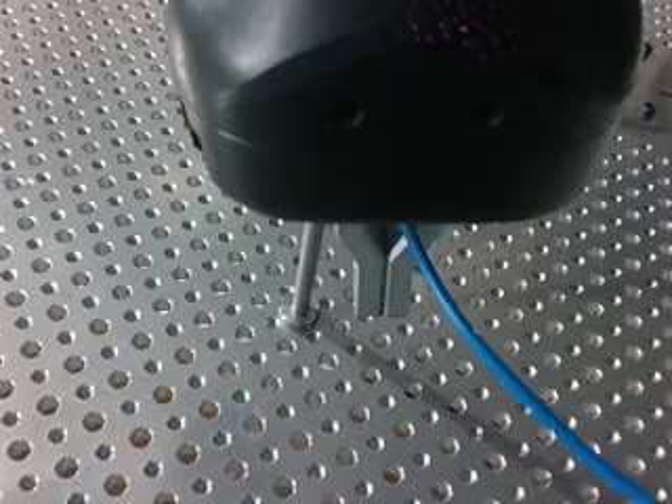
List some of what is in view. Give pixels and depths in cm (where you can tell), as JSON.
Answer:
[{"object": "perforated table", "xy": [38, 316], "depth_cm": 28.2}, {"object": "upright post", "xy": [307, 276], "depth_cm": 27.6}, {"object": "blue cable", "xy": [500, 374]}]

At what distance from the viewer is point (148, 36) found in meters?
0.42

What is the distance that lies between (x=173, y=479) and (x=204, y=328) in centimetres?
7.0

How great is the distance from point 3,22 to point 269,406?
12.28 inches

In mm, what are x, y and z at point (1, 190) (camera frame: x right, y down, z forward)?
(-169, -31, 324)

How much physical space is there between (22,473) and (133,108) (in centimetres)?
21.6

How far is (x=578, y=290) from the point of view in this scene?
0.33 m

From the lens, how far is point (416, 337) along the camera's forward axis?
302mm

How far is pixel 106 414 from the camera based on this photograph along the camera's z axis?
0.26 m

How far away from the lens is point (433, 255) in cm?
33.8

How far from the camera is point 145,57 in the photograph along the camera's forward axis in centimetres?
41.0

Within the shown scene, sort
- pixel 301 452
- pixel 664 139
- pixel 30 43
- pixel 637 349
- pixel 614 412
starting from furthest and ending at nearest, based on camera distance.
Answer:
pixel 664 139 → pixel 30 43 → pixel 637 349 → pixel 614 412 → pixel 301 452

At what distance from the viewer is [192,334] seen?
28.6cm

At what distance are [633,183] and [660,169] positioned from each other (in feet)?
0.09

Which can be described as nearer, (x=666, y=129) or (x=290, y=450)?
(x=290, y=450)

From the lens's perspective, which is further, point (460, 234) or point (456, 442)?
point (460, 234)

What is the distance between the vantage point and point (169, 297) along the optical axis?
29.8 centimetres

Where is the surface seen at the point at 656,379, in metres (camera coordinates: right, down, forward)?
(0.154, 0.061, 0.306)
